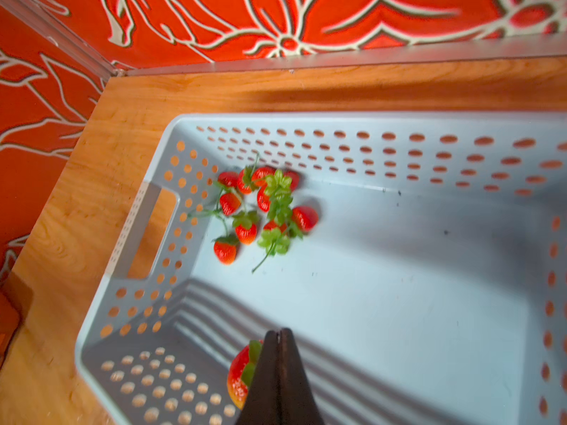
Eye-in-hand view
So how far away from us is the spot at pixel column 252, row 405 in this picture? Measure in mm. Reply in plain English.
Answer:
The spot at pixel column 252, row 405 sits 62 millimeters from the camera.
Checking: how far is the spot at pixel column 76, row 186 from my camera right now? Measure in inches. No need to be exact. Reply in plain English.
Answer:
The distance from the camera to the spot at pixel column 76, row 186 is 18 inches.
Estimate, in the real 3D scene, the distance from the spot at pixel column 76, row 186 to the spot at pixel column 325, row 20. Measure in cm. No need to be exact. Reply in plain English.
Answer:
From the spot at pixel column 76, row 186 to the spot at pixel column 325, row 20 it is 52 centimeters.
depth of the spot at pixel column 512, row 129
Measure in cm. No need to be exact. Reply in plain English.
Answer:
The spot at pixel column 512, row 129 is at a depth of 11 centimeters.
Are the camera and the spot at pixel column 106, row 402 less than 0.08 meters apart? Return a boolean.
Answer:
False
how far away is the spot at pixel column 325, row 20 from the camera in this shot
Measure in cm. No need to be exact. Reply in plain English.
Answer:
In this image, the depth of the spot at pixel column 325, row 20 is roughly 27 centimeters.
